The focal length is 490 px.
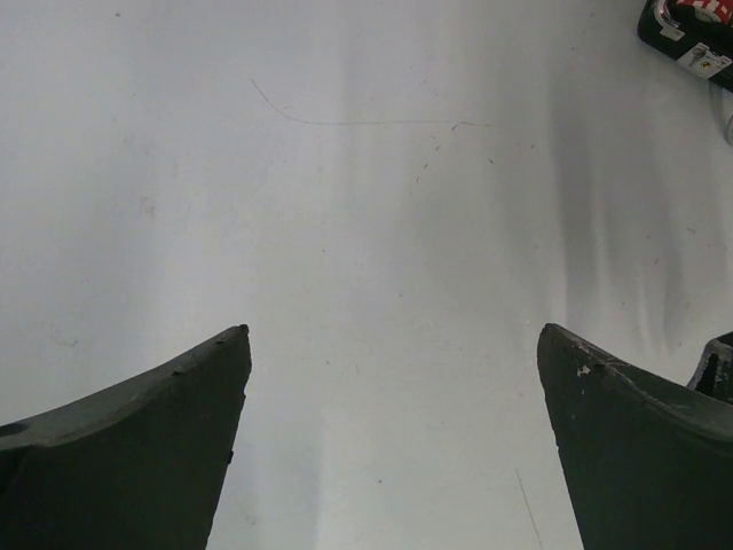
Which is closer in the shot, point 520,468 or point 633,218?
point 520,468

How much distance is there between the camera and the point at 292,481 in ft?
1.015

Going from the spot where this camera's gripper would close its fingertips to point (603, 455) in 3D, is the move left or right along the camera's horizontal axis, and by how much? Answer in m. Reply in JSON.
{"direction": "right", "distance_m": 0.042}

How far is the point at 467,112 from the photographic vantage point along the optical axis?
33.9 cm

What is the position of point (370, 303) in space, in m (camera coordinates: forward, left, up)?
(0.323, -0.003, -0.018)

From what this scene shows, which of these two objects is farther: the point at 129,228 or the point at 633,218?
the point at 633,218

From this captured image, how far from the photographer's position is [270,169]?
32.4 centimetres

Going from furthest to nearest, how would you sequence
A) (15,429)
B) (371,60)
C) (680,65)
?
1. (680,65)
2. (371,60)
3. (15,429)

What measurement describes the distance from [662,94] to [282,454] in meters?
0.372

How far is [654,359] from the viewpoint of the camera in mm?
337

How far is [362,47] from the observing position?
0.336 metres

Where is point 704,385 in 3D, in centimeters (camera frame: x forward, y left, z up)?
(19.6, -14.2, -4.6)

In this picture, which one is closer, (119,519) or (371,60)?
(119,519)

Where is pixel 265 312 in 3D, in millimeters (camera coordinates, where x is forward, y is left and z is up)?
(316, 63, -23)

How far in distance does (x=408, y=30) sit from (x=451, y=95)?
5.4cm

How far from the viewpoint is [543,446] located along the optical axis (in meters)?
0.325

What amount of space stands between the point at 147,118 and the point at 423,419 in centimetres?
26.1

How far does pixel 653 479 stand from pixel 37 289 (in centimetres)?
33.4

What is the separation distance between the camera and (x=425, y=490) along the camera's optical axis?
31.6cm

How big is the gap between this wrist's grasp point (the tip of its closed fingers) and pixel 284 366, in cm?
18.0

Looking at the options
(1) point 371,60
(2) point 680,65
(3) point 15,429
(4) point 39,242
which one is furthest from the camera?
(2) point 680,65

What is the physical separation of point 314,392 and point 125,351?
0.117 m

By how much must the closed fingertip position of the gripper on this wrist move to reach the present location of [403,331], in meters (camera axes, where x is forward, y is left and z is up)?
(0.174, -0.017, -0.018)

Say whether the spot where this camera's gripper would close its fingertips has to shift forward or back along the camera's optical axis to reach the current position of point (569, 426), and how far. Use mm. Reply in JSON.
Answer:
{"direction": "back", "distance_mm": 30}

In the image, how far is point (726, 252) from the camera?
0.349 m

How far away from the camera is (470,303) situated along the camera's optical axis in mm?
329

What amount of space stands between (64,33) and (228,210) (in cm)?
15.0
